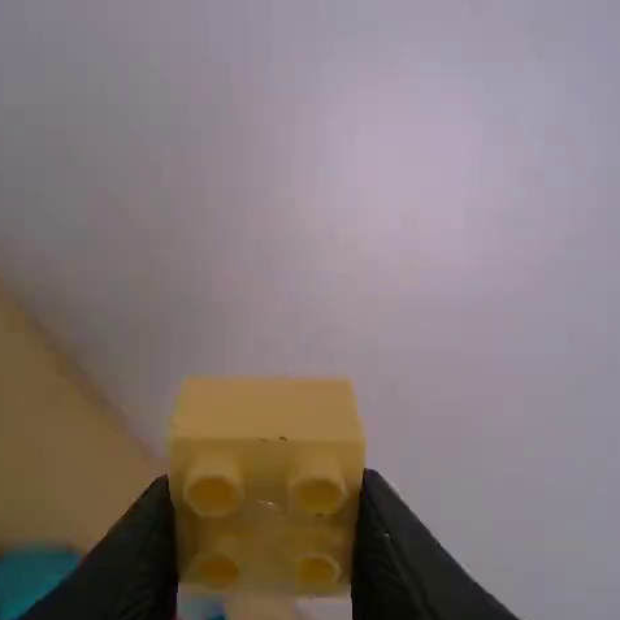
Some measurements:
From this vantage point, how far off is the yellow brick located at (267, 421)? 8 cm
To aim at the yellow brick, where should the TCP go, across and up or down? 0 cm left and 2 cm up
